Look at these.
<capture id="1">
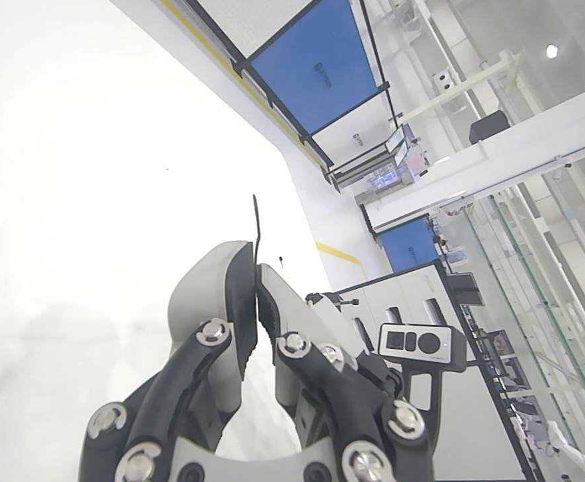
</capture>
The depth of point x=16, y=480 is 12.4 centimeters.
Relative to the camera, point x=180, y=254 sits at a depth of 30.7 centimeters.
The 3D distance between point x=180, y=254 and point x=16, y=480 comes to 21.2 centimeters.
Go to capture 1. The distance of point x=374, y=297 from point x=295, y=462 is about 93.9 centimeters.
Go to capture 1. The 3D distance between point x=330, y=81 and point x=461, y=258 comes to 286.9 centimeters.
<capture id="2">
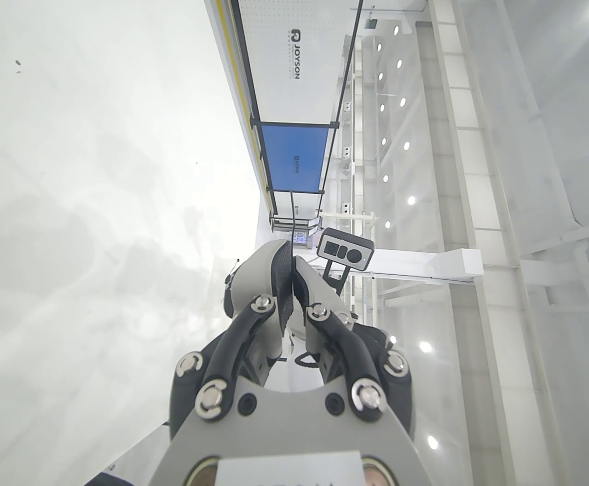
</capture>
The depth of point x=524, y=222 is 221.9 centimeters.
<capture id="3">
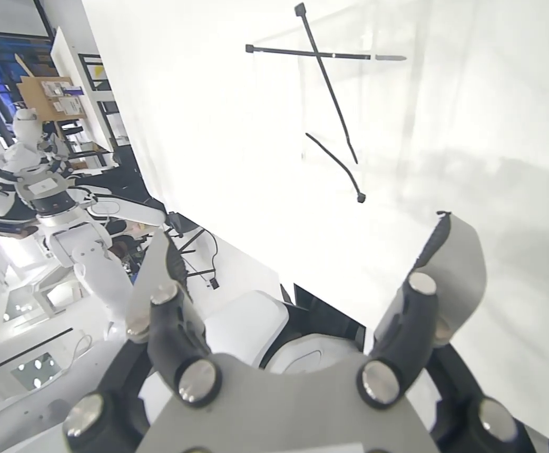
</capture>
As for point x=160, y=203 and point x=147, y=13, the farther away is point x=160, y=203.
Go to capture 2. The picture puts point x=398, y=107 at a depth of 413.5 centimeters.
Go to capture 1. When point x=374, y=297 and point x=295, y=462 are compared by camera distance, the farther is point x=374, y=297.
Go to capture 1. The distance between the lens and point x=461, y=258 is 431.7 centimeters.
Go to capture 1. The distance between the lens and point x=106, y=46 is 32.0 centimeters.
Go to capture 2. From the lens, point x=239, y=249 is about 64.4 centimeters away.
